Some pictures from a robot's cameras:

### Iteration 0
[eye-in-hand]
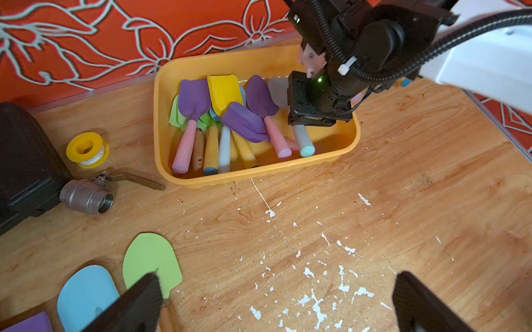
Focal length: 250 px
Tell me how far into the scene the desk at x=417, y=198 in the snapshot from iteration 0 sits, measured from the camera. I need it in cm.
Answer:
47.1

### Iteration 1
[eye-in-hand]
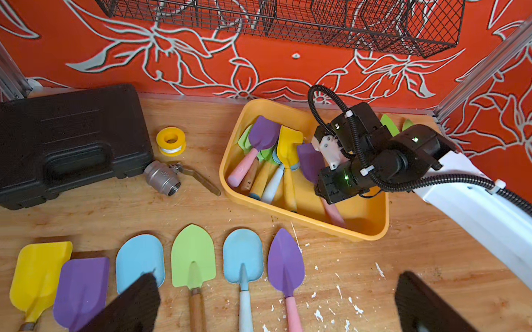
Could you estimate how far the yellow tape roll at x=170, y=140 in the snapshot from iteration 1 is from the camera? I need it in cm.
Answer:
57.4
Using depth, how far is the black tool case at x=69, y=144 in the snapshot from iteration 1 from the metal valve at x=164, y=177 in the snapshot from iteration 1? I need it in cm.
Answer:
16.7
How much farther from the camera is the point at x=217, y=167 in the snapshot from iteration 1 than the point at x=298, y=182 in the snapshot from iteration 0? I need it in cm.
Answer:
9.4
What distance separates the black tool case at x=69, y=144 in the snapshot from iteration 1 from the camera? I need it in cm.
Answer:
45.3
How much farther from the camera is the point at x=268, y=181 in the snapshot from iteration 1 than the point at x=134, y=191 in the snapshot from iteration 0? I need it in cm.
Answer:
11.8
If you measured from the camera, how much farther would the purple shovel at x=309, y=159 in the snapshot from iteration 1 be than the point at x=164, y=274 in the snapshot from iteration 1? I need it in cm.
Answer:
15.0
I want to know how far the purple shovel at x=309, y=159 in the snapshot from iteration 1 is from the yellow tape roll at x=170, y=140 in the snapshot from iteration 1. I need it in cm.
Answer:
32.2
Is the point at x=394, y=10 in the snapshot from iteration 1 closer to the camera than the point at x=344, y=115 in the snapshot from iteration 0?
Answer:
no
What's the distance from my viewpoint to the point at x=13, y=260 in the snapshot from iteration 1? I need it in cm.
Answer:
41.9
